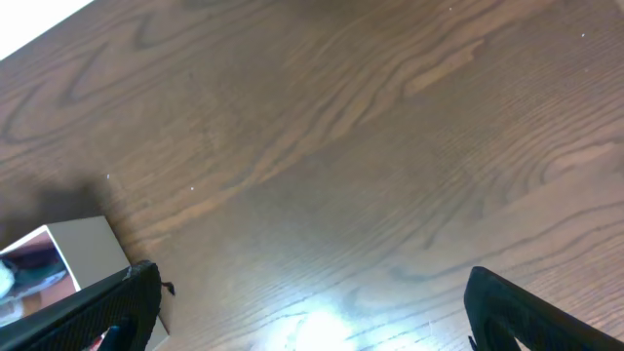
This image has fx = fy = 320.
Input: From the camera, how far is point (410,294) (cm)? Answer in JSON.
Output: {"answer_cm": 40.2}
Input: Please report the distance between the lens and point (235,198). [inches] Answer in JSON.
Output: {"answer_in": 16.8}
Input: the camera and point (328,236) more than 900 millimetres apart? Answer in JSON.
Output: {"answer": false}
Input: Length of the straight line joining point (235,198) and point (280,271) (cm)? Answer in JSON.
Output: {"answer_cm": 11.4}
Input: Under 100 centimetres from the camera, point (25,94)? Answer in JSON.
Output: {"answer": true}
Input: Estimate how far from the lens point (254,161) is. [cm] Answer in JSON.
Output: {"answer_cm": 42.4}
